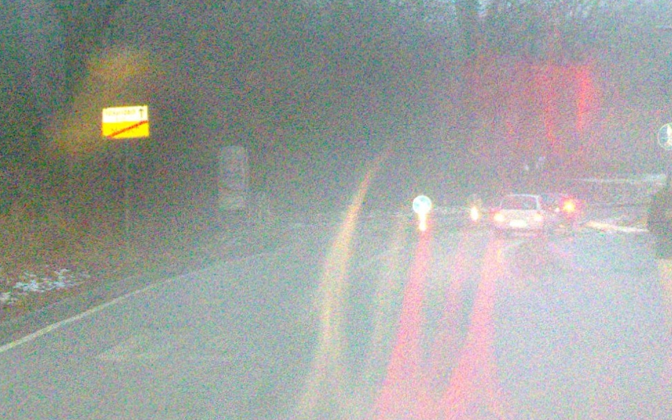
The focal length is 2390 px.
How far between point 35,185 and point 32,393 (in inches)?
874

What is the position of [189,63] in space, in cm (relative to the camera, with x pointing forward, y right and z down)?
(4500, -274, -272)

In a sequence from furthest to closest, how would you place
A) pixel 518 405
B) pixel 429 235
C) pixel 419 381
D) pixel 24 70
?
pixel 429 235, pixel 24 70, pixel 419 381, pixel 518 405

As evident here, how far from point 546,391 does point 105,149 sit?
27167 mm

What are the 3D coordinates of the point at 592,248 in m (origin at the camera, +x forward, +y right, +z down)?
(20.14, 2.17, 0.32)

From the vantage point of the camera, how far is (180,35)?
4491 centimetres

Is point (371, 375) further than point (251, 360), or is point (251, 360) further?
point (251, 360)

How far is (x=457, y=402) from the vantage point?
705 inches

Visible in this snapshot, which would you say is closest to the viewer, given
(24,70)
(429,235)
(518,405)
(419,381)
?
(518,405)

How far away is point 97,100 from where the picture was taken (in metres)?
42.5

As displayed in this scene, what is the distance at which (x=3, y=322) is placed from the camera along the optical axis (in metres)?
25.9

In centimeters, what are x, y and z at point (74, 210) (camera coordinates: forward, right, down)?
(4489, -489, 1)

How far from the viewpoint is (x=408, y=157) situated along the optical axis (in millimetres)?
79116

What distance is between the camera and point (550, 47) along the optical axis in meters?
20.3

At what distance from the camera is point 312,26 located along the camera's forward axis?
4494cm

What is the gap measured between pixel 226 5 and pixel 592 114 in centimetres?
2528

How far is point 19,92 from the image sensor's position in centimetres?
4239

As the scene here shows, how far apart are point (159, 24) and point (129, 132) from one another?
2.08 meters

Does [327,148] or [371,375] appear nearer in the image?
[371,375]

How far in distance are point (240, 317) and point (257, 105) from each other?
398 centimetres

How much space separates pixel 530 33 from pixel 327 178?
2509cm

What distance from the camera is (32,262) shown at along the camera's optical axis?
37.7 metres
